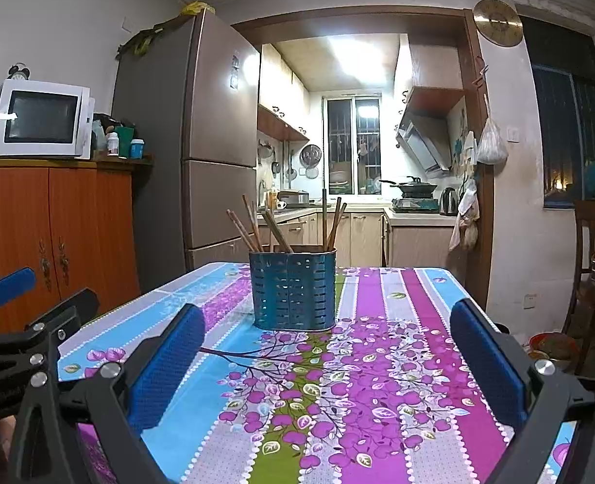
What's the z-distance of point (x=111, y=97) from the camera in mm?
1218 millimeters.
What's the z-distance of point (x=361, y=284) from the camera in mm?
739 millimeters.
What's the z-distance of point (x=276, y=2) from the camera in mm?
1491 millimeters.
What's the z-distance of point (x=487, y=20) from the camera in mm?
1146 millimeters.
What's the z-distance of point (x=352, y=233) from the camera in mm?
3321 millimeters.
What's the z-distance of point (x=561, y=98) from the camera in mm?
1173 millimeters.
